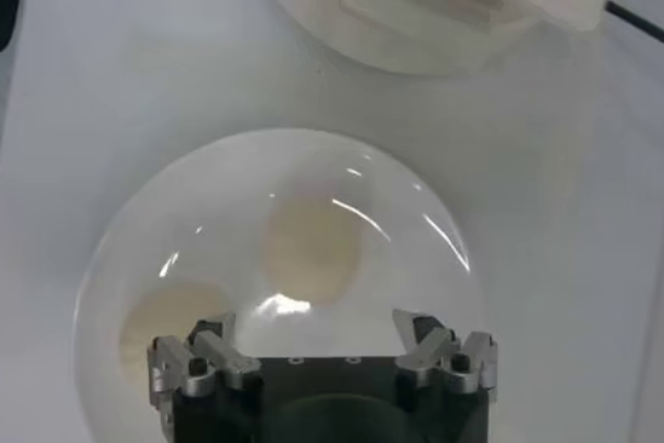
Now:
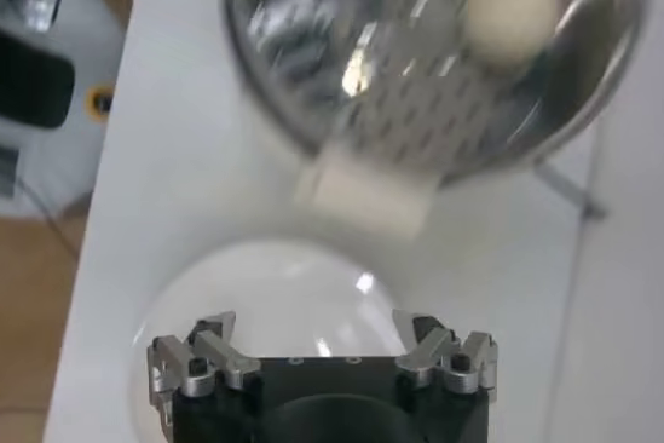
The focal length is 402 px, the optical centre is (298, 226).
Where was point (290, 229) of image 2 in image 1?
[313, 121]
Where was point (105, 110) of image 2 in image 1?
hidden
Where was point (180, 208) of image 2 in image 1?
[153, 86]
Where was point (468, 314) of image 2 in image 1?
[546, 243]
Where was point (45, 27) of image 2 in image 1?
out of view
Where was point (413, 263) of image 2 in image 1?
[476, 174]
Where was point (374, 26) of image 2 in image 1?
out of view
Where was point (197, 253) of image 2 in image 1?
[179, 152]
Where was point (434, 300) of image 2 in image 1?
[504, 225]
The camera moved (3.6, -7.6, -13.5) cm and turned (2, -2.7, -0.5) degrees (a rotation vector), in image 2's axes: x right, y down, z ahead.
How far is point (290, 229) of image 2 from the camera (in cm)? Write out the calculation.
Same point in image 1: (313, 121)
Lens distortion: small
With the camera's turn undone = (313, 121) rotated by (-2, 2.7, 0.5) degrees = (333, 136)
Disparity in y = 136 - 229 = -93 px
Pixels from centre = 136 - 226 = -90 px
Depth = (focal length · move down - pixels from centre · move ahead) / disparity = (402 · (-7.6) - (-90) · (-13.5)) / (-93) = (-3055.2 - 1215) / (-93) = -4270.2 / (-93) = 45.9 cm
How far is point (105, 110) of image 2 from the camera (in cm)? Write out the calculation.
Same point in image 1: hidden, so can't triangulate
Depth by eye ≈ 90.6 cm
